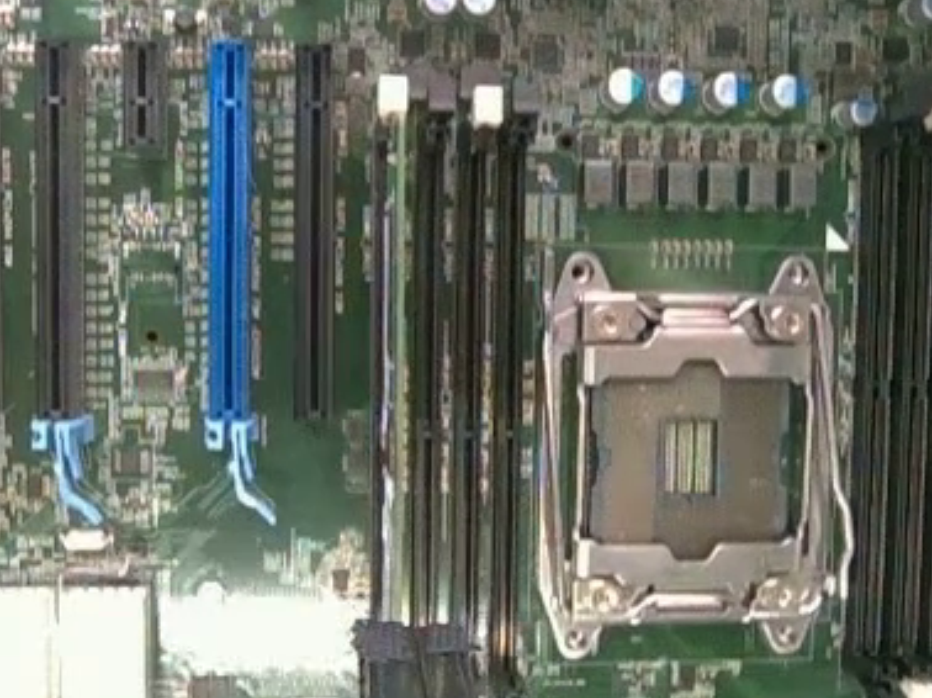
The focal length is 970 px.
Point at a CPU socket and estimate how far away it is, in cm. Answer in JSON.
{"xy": [689, 469], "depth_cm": 25.0}
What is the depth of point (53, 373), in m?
0.235
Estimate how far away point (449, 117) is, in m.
0.227
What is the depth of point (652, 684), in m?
0.255
